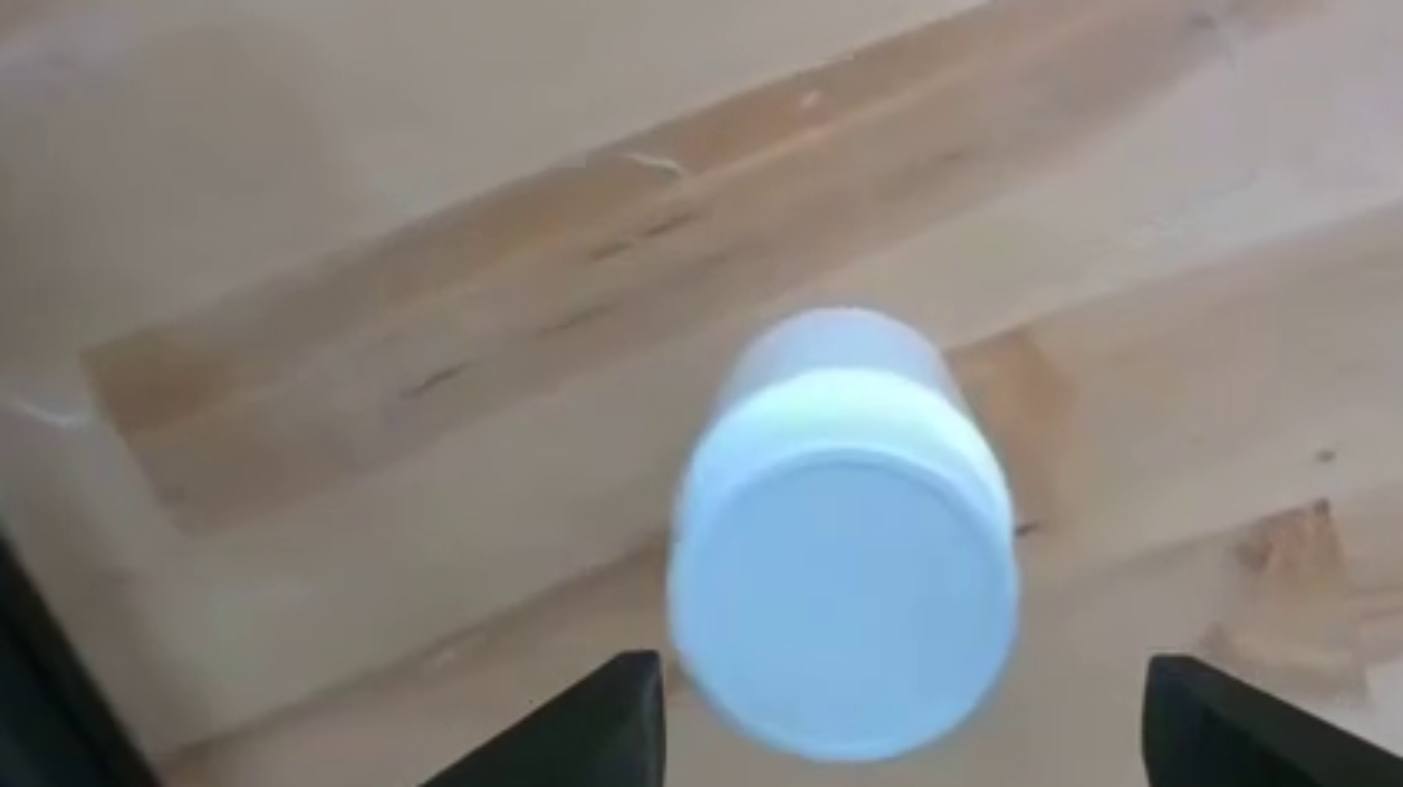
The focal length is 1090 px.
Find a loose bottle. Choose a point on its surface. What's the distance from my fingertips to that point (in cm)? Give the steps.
Where the fingertips would meet: at (910, 704), depth ~ 11.0 cm
Loose bottle: at (842, 581), depth ~ 10.5 cm
Ahead = object depth - fingertip depth = 10.5 - 11.0 = -0.5 cm
Right of the fingertips ~ -0.7 cm
Down from the fingertips ~ -1.3 cm
Distance = sqrt(ahead**2 + right**2 + down**2) = sqrt((-0.5)**2 + (-0.7)**2 + (-1.3)**2) = 1.6 cm
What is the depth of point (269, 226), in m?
0.16
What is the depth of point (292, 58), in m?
0.15
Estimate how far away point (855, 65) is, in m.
0.15
